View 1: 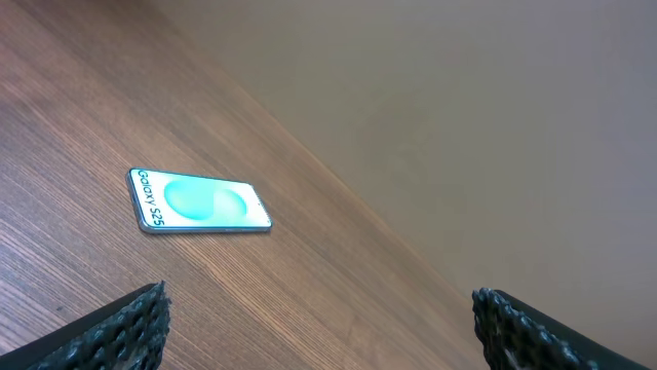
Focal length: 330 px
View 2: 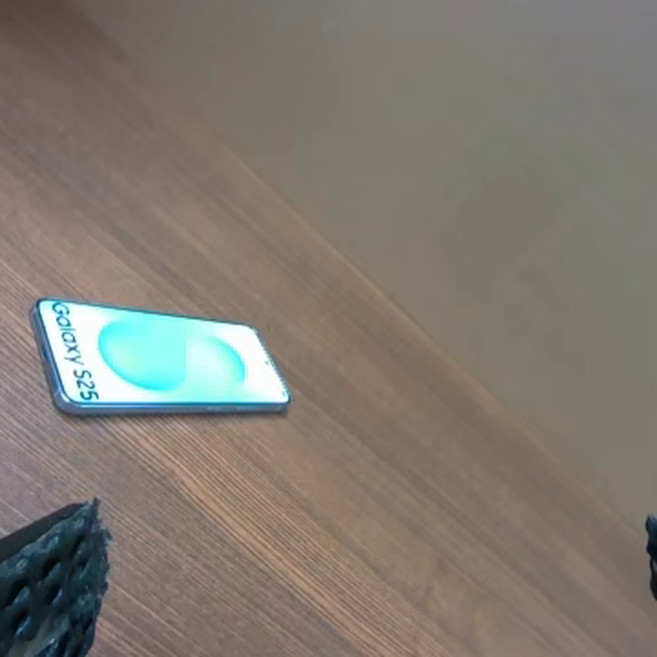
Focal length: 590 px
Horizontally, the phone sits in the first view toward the left.
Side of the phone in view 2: left.
